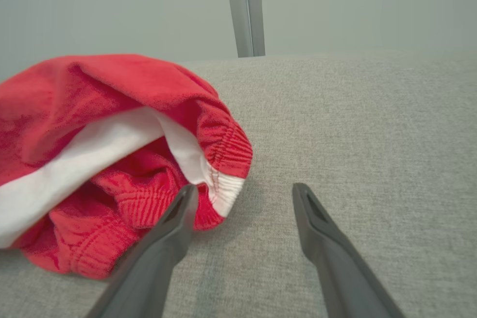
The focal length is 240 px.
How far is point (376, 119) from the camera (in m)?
0.18
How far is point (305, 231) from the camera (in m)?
0.09
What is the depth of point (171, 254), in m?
0.08
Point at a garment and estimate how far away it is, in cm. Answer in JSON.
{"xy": [62, 162], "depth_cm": 11.5}
